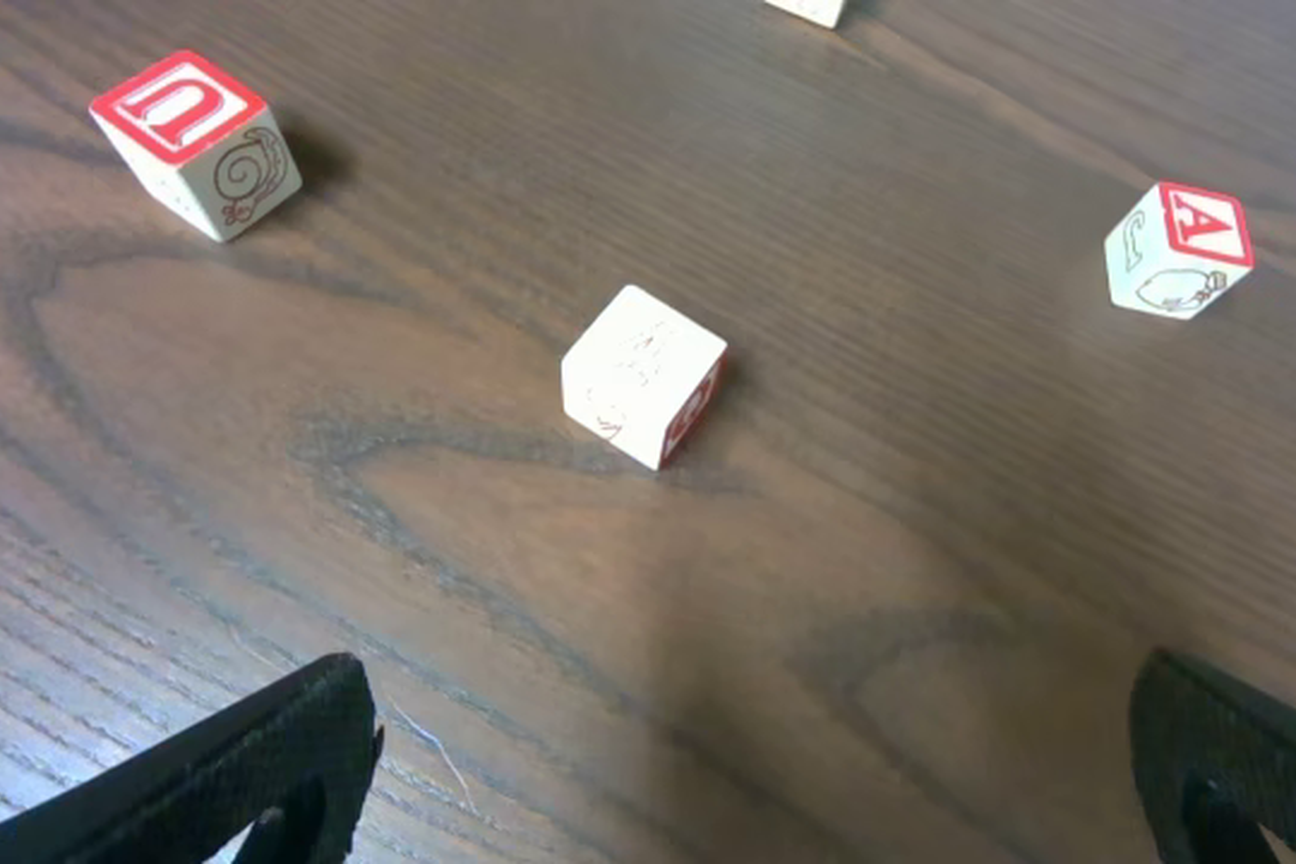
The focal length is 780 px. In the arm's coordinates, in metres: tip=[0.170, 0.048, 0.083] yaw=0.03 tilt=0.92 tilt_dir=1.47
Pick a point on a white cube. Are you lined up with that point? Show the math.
White cube: pixel (183, 118)
Spot straight below the gripper: (670, 768)
Gap right in the image ~ -0.134 m
Gap up in the image ~ 0.145 m
Image right, in the arm's axes = (cos(yaw), sin(yaw)) = (cos(0.03), sin(0.03)) = (1.000, 0.030)
Image up, in the arm's axes = (-sin(yaw), cos(yaw)) = (-0.030, 1.000)
Move = gap right * image right + gap up * image up = -0.134 * (1.000, 0.030) + 0.145 * (-0.030, 1.000) = (-0.138, 0.141) m
New position = tip + move = (0.170, 0.048) + (-0.138, 0.141) = (0.032, 0.189) m
Length of the move = sqrt((-0.138)**2 + 0.141**2) = 0.197 m
Lined up (within 0.02 m)? 0.197 >= 0.02, so no
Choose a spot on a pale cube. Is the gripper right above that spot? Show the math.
Pale cube: pixel (1182, 248)
Spot straight below the gripper: (670, 768)
Gap right in the image ~ 0.149 m
Gap up in the image ~ 0.149 m
Image right, in the arm's axes = (cos(yaw), sin(yaw)) = (cos(0.03), sin(0.03)) = (1.000, 0.030)
Image up, in the arm's axes = (-sin(yaw), cos(yaw)) = (-0.030, 1.000)
Move = gap right * image right + gap up * image up = 0.149 * (1.000, 0.030) + 0.149 * (-0.030, 1.000) = (0.145, 0.153) m
New position = tip + move = (0.170, 0.048) + (0.145, 0.153) = (0.315, 0.201) m
Length of the move = sqrt(0.145**2 + 0.153**2) = 0.211 m
Lined up (within 0.02 m)? 0.211 >= 0.02, so no
